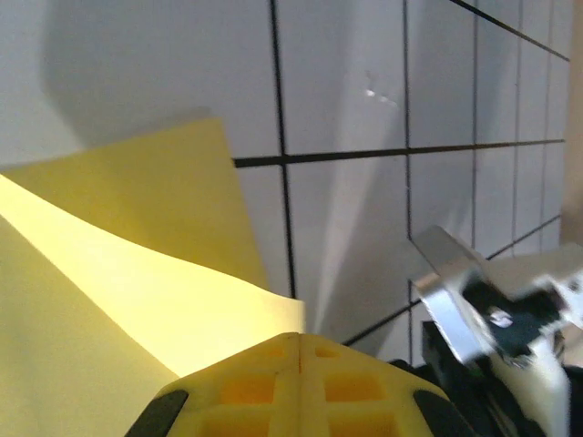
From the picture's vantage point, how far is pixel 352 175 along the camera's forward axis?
0.186 m

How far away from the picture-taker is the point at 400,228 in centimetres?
22.1

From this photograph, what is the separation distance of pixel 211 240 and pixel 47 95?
0.220 ft

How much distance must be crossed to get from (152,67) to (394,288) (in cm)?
17.8

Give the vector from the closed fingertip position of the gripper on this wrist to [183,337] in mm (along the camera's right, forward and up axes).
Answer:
(-40, 36, -8)

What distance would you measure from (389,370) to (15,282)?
9.8 centimetres

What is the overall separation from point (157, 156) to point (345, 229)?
0.102 metres

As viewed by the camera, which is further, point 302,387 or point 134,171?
point 134,171

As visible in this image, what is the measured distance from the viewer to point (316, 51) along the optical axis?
16.2 centimetres

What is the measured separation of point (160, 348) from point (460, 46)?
0.271 meters

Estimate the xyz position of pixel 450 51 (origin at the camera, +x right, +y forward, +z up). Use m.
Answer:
(0.111, 0.246, 0.116)

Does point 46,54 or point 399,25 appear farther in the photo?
point 399,25

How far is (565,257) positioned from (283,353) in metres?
0.099

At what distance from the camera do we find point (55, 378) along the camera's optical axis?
10.4 cm

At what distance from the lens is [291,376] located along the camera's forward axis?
69mm

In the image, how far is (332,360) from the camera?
0.248 feet

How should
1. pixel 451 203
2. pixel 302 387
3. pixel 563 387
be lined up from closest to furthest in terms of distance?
pixel 302 387 < pixel 563 387 < pixel 451 203

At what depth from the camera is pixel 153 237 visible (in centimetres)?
12.0

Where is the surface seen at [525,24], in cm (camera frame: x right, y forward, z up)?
(22.3, 33.8, 18.6)

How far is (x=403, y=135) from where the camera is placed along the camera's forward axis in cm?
21.4

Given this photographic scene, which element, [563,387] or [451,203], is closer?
[563,387]

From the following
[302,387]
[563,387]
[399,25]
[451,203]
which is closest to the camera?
[302,387]

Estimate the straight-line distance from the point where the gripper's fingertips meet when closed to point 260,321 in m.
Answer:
0.061

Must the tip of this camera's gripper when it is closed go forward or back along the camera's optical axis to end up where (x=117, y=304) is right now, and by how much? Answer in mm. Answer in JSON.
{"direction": "forward", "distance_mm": 20}

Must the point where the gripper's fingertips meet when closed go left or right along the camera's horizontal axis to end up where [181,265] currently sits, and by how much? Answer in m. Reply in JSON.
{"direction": "left", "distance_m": 0.039}

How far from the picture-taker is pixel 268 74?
5.73 inches

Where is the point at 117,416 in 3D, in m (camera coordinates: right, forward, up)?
(-0.056, 0.117, -0.064)
